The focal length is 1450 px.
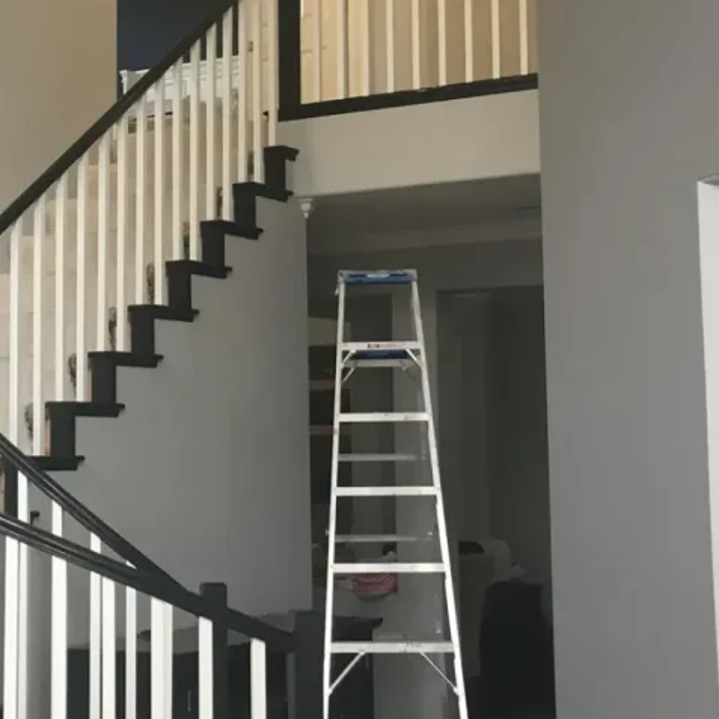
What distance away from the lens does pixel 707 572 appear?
13.3 feet

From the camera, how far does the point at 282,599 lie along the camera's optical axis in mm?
6052

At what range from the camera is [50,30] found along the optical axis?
21.5 ft

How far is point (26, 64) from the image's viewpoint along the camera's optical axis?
6.39 meters

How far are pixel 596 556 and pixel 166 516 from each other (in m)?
1.64

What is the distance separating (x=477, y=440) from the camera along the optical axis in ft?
33.8

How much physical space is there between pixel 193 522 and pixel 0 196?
1.76 meters

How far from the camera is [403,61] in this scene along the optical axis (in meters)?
7.42

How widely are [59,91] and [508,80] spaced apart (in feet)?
7.07

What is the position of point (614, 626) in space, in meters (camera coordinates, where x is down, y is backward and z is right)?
(0.80, -4.51, 0.76)

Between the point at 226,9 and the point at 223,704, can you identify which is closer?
the point at 223,704

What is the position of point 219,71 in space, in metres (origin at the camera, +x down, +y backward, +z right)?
(-1.42, -7.05, -0.69)

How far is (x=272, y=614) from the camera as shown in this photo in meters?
5.90

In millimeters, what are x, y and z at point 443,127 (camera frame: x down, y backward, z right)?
(-956, -5953, 347)

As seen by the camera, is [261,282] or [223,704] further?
[261,282]

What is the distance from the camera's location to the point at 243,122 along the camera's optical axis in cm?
596

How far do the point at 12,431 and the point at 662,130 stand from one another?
2.26 metres

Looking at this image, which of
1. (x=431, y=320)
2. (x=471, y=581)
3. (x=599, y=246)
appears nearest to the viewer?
(x=599, y=246)

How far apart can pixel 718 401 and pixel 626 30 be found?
1.18 metres

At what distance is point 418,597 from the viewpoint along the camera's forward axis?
7.17 m

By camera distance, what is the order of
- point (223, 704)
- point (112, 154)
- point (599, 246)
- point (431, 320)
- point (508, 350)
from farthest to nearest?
1. point (508, 350)
2. point (431, 320)
3. point (112, 154)
4. point (599, 246)
5. point (223, 704)

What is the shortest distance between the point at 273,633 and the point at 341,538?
2.22 metres

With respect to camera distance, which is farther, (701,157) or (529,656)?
(529,656)
